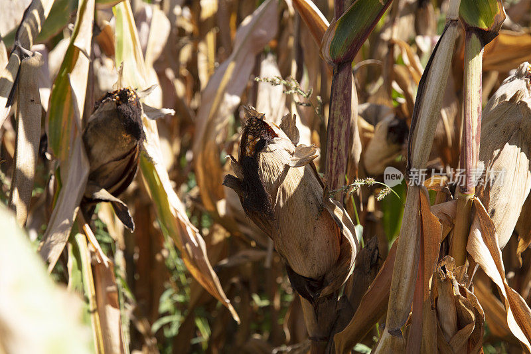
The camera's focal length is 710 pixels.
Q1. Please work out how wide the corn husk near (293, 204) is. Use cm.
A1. 8 cm.

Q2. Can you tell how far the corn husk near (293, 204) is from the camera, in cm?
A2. 73 cm.

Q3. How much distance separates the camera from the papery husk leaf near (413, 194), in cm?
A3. 72 cm.

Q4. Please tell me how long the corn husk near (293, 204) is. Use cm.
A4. 21 cm.

